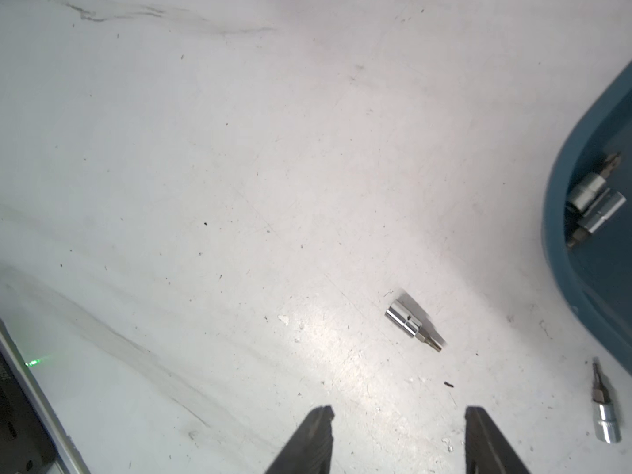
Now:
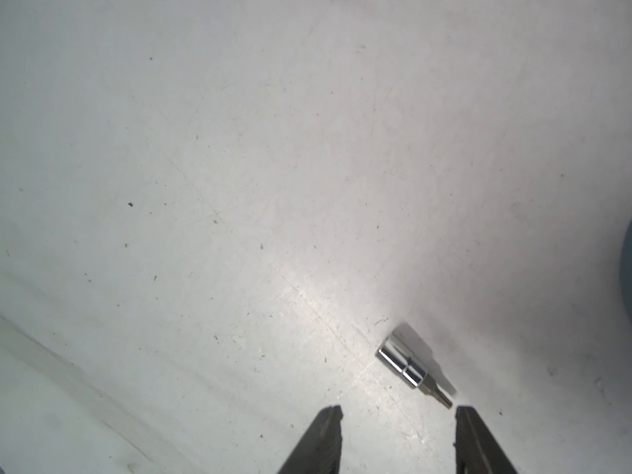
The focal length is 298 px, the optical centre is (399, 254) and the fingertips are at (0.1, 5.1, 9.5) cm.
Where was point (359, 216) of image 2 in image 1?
[371, 220]
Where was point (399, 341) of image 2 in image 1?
[402, 306]
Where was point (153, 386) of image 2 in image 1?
[214, 363]
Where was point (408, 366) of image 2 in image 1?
[408, 321]
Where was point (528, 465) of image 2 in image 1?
[499, 392]
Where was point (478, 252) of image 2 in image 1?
[453, 238]
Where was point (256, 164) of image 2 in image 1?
[298, 189]
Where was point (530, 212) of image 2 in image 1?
[485, 208]
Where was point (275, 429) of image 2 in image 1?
[310, 386]
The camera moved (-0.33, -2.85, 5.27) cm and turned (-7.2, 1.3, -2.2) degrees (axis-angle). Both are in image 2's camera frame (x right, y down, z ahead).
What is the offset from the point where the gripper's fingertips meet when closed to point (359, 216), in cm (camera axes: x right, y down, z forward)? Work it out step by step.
In image 1: (371, 220)
Lens distortion: small
Without the rotation = (371, 220) rotated by (7.2, -1.3, 2.2) degrees = (366, 180)
Disparity in y = 180 - 216 = -36 px
Pixels from centre = 180 - 254 = -74 px
Depth = (focal length · move down - pixels from centre · move ahead) / disparity = (298 · (-2.85) - (-74) · 5.27) / (-36) = (-849.3 - (-389.98)) / (-36) = -459.32 / (-36) = 12.8 cm
Right of the camera = (x - centre x) · depth / focal length = (359 - 399) · 12.8 / 298 = -1.7 cm
Down from the camera = (y - centre y) · depth / focal length = (216 - 254) · 12.8 / 298 = -1.6 cm
Offset = (right, down, depth) - fingertips = (-1.7, -1.6, 12.8) - (0.1, 5.1, 9.5) = (-1.8, -6.7, 3.3) cm
Is that point where the fingertips would close? no
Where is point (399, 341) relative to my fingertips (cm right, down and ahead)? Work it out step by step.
In image 1: (402, 306)
Lens distortion: small
Without the rotation = (402, 306) rotated by (7.2, -1.3, 2.2) degrees = (394, 268)
Disparity in y = 268 - 341 = -73 px
Pixels from centre = 268 - 254 = 14 px
Depth = (focal length · move down - pixels from centre · move ahead) / disparity = (298 · (-2.85) - 14 · 5.27) / (-73) = (-849.3 - 73.78) / (-73) = -923.08 / (-73) = 12.6 cm
Right of the camera ≈ 0.0 cm
Down from the camera ≈ 3.4 cm
Offset = (right, down, depth) - fingertips = (0.0, 3.4, 12.6) - (0.1, 5.1, 9.5) = (-0.1, -1.7, 3.1) cm
Is that point where the fingertips would close? no
